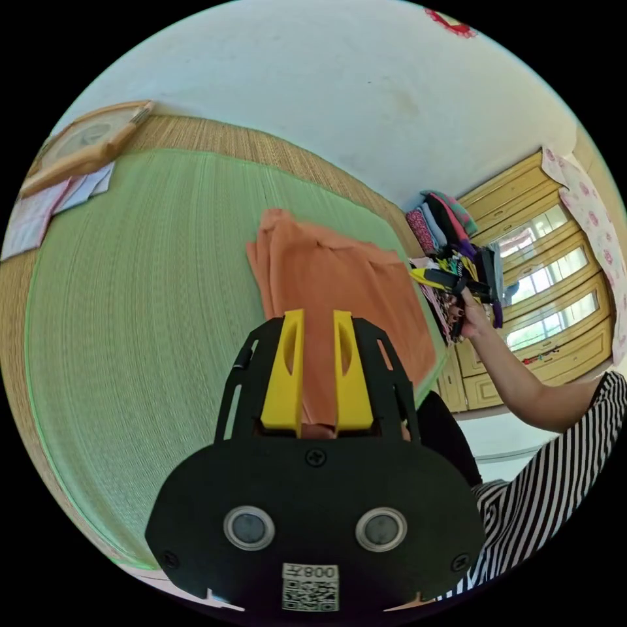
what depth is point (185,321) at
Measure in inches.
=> Close to 9.1 in.
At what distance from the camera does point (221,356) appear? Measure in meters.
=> 0.247 m from the camera.
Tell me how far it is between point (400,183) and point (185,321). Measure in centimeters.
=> Just about 156.3 cm.
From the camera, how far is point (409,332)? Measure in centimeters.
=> 58.7 cm, roughly.
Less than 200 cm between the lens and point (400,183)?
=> Yes
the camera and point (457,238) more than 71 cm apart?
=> Yes
